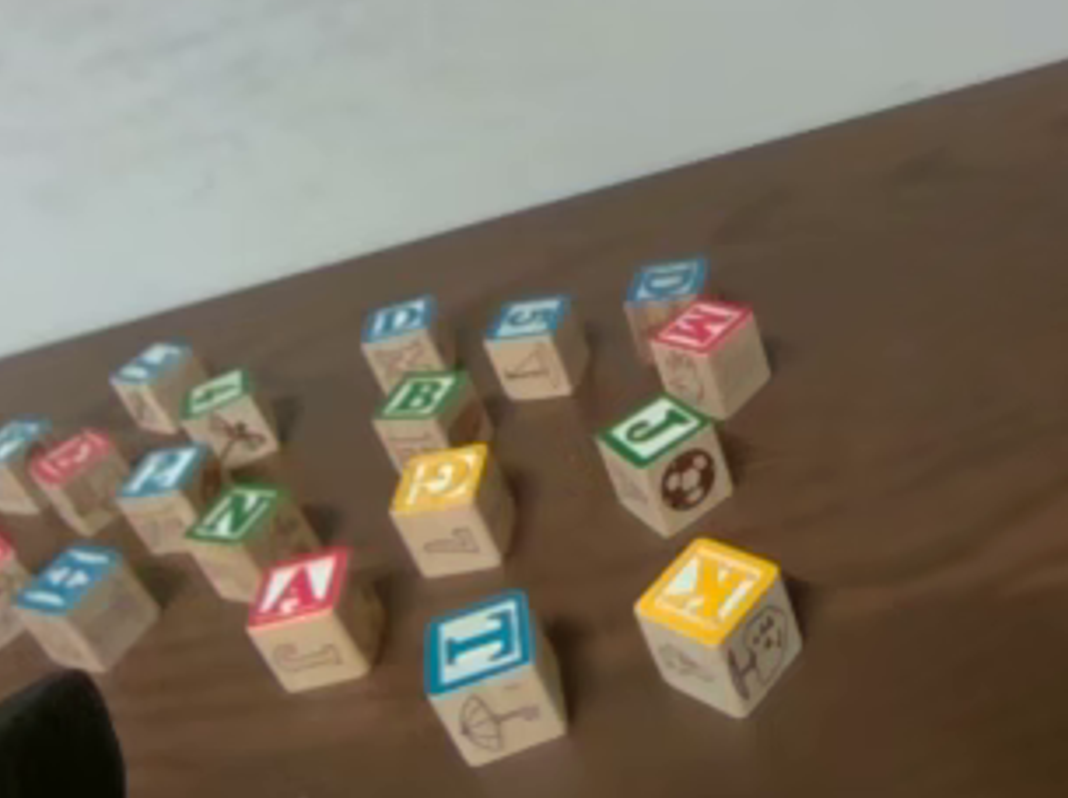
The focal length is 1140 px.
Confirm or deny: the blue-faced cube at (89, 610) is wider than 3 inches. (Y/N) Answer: N
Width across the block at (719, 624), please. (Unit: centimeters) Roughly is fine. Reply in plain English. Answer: The block at (719, 624) is roughly 4 centimeters across.
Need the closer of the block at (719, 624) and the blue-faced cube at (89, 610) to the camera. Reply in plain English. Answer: Of the blue-faced cube at (89, 610) and the block at (719, 624), the one nearer the lens is the block.
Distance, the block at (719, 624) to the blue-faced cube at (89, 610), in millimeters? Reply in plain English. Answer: The distance separating the block at (719, 624) and the blue-faced cube at (89, 610) is roughly 232 millimeters.
